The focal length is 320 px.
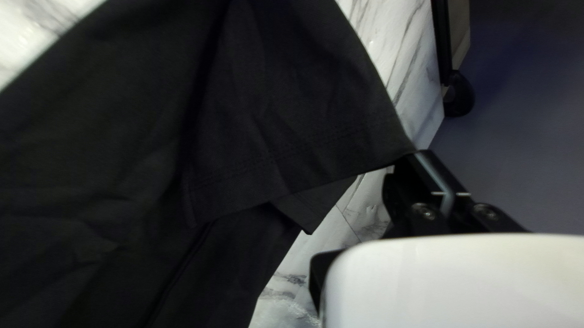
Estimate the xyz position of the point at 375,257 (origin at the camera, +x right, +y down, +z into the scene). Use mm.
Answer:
(22, 22, 75)

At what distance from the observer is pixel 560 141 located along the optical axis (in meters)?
0.517

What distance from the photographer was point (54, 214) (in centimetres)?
16.1

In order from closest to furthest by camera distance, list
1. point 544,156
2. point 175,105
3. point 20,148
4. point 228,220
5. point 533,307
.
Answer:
1. point 533,307
2. point 20,148
3. point 175,105
4. point 228,220
5. point 544,156

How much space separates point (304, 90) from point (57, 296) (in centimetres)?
17.5

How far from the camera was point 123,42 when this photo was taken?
0.524 feet

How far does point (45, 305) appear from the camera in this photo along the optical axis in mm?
171

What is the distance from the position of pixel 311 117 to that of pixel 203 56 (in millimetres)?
75

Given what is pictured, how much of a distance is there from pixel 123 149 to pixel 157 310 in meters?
0.124

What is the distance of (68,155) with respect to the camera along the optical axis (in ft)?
0.511

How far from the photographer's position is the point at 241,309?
0.943 ft

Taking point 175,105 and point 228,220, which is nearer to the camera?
point 175,105

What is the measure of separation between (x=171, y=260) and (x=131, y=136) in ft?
0.329

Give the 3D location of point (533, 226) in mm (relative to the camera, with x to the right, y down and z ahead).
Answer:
(366, 89, 468)

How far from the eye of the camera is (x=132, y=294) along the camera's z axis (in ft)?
0.697

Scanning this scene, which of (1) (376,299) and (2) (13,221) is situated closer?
(1) (376,299)

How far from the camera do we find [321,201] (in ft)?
0.981

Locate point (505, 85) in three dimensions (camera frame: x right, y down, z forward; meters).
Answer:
(0.427, -0.154, 0.613)

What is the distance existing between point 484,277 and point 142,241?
193 mm

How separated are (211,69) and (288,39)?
0.161 ft

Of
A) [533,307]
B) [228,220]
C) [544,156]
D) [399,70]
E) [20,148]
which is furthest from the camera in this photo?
[544,156]

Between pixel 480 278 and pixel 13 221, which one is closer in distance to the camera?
pixel 480 278

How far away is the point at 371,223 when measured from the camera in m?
0.490
